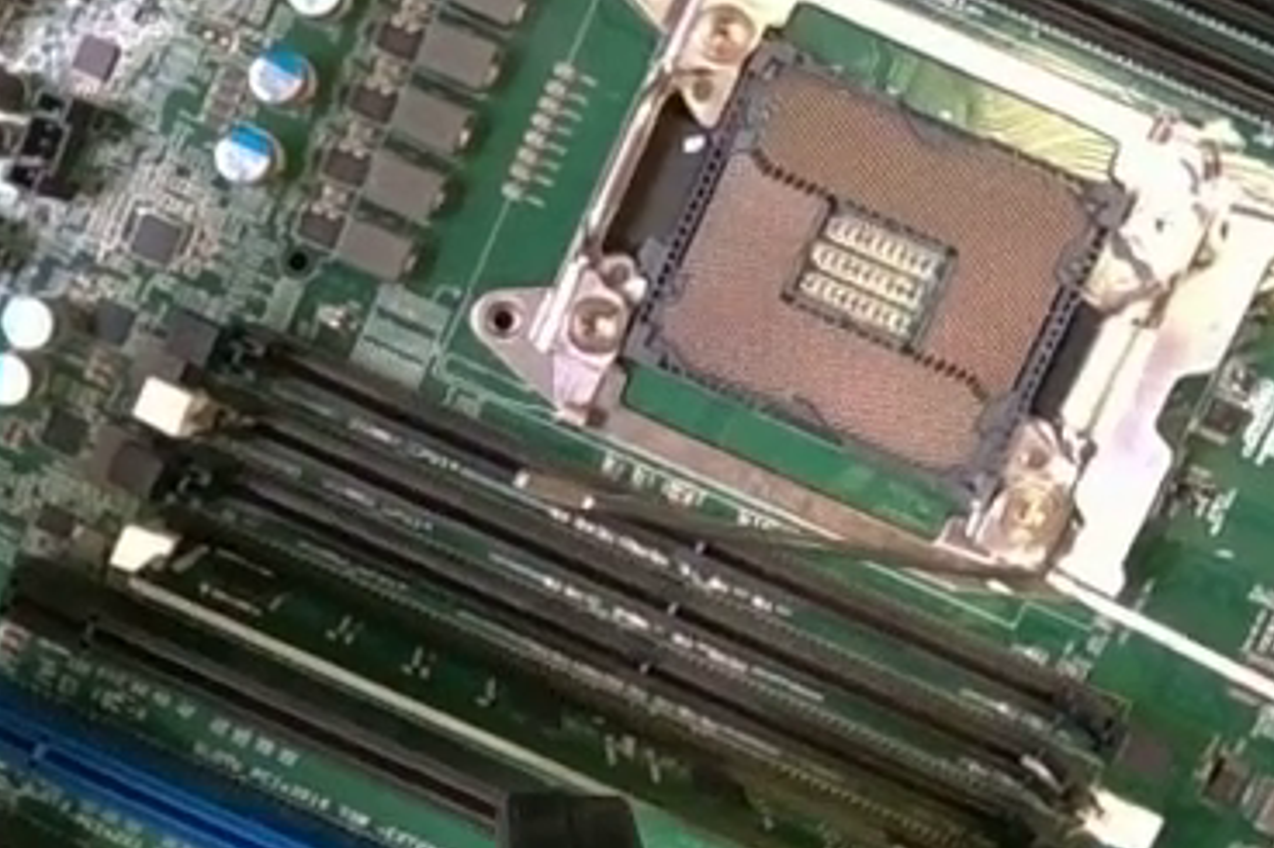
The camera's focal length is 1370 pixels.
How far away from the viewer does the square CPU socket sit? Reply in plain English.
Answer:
Roughly 0.204m.
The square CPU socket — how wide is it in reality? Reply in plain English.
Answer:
I'd put it at 0.058m.
